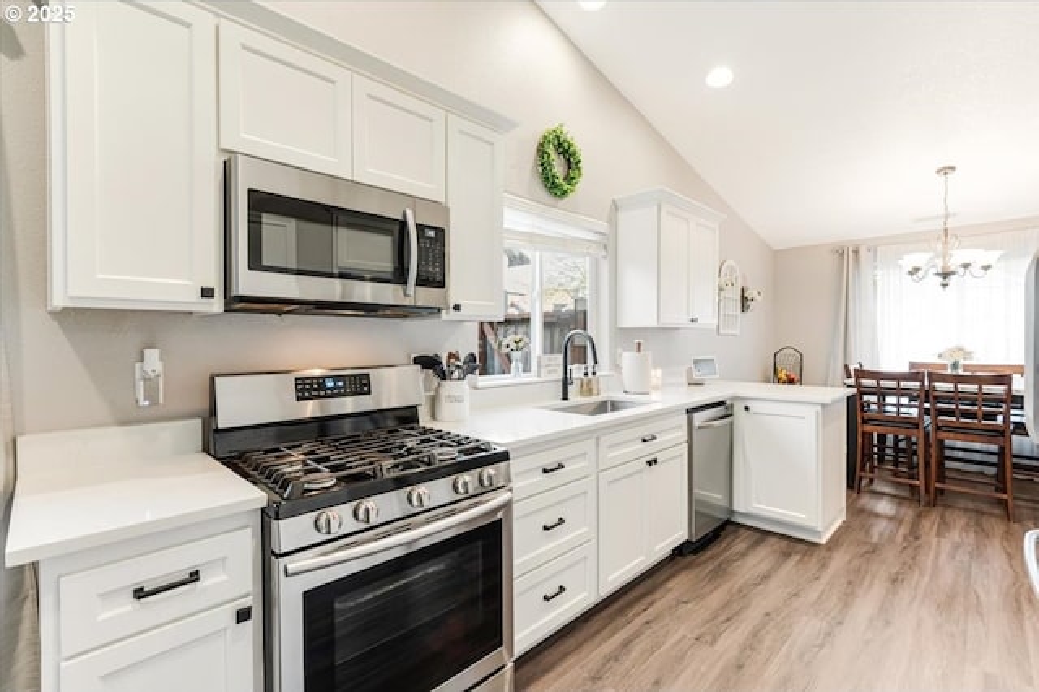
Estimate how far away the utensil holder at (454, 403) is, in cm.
229.5
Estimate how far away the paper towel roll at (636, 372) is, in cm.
336.5
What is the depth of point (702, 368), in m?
4.40
